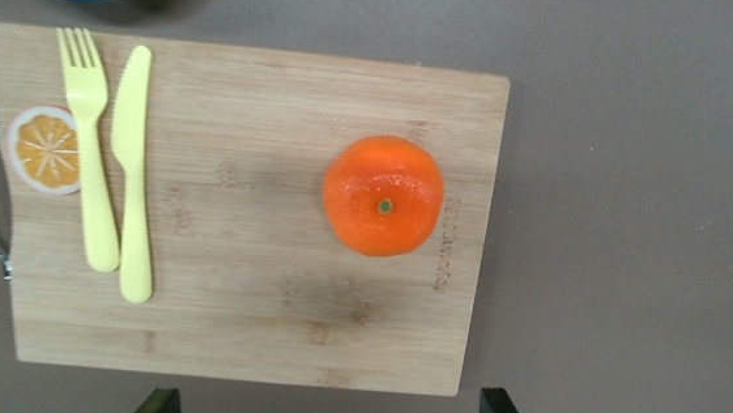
Before the grasp: does the orange at (383, 183) fit within a 10 cm grip aperture? Write 1 for yes and 0 for no.
1
What depth would a depth sensor at the camera report for the orange at (383, 183)?
28.7 cm
